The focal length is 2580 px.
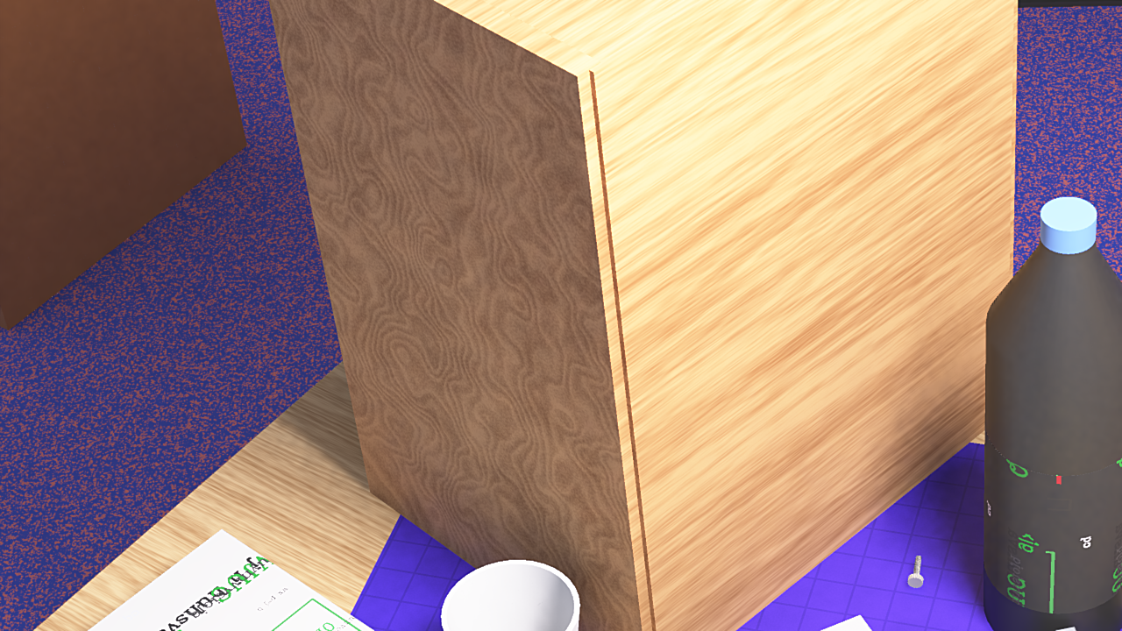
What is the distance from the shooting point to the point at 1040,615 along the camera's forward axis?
1.549 m

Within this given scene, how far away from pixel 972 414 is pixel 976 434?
0.87 inches

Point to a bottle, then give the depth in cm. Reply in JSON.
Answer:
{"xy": [1054, 435], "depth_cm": 145.1}

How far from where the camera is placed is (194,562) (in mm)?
1630

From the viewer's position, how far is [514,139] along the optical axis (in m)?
1.360

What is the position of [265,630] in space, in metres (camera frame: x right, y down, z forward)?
(-0.181, 0.193, 1.578)

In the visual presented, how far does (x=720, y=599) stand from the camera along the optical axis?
1584 millimetres

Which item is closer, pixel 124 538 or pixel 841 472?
pixel 841 472

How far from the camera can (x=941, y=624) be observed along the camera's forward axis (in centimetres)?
160.0

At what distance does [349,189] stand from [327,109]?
0.186ft

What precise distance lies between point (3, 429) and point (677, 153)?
1686 mm

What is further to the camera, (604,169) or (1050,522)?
(1050,522)

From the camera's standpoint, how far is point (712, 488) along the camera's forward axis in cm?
152.4

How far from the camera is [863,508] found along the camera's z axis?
5.446 ft

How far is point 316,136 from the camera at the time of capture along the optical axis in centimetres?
152.9

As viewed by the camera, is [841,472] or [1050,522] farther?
[841,472]

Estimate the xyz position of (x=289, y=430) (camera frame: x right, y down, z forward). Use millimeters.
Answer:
(-189, 80, 1798)

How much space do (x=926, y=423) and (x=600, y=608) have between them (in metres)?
0.258
